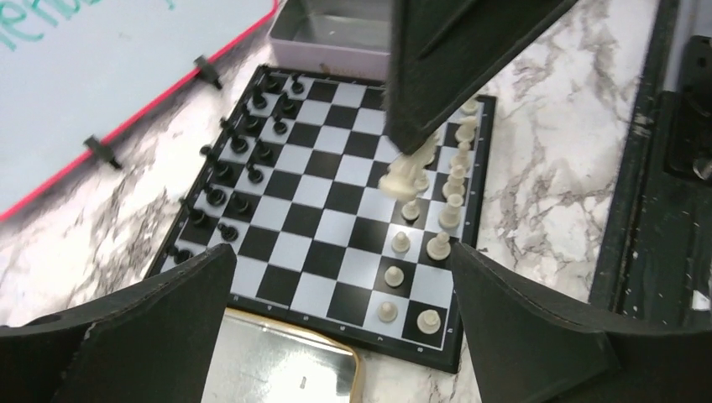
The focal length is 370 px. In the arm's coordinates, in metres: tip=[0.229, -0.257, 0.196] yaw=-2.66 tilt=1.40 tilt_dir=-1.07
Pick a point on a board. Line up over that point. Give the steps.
Board: at (320, 224)
Spot straight below the gripper: (370, 330)
Offset right in the image ≈ -0.044 m
Offset up in the image ≈ 0.095 m
Image right, in the arm's axes = (cos(yaw), sin(yaw)) = (cos(-2.66), sin(-2.66)) = (-0.886, -0.463)
Image up, in the arm's axes = (-sin(yaw), cos(yaw)) = (0.463, -0.886)
Move = offset right × image right + offset up × image up = -0.044 × (-0.886, -0.463) + 0.095 × (0.463, -0.886) = (0.083, -0.064) m
New position = tip + move = (0.229, -0.257) + (0.083, -0.064) = (0.312, -0.321) m
Length of the move = √(0.083² + (-0.064)²) = 0.105 m
Already lined up (within 0.02 m)? 0.105 ≥ 0.02, so no
